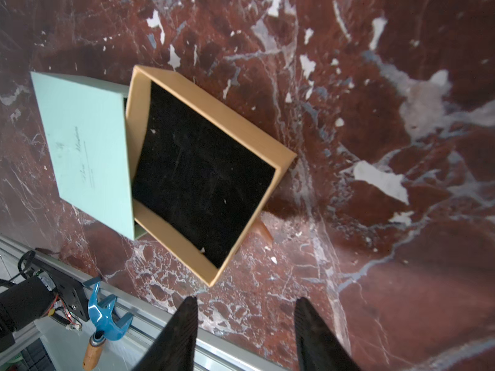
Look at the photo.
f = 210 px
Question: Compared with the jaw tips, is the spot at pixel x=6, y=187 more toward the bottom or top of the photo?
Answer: top

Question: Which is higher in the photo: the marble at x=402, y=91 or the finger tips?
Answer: the marble at x=402, y=91

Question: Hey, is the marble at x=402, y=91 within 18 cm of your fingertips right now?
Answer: yes

